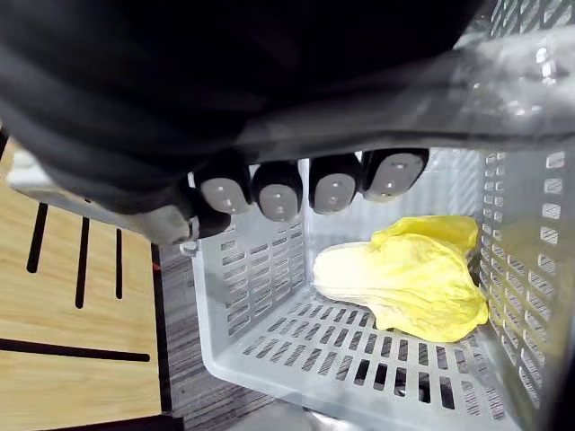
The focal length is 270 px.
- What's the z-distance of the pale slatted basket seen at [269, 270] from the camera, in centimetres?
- Approximately 31.4 cm.
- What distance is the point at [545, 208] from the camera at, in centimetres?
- Approximately 13.2 cm.
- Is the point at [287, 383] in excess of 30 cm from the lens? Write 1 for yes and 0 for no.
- 0
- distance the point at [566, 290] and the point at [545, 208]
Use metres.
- Approximately 0.041 m.
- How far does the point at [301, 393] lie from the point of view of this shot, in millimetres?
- Approximately 218 mm.
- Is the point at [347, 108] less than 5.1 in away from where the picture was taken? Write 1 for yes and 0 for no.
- 1
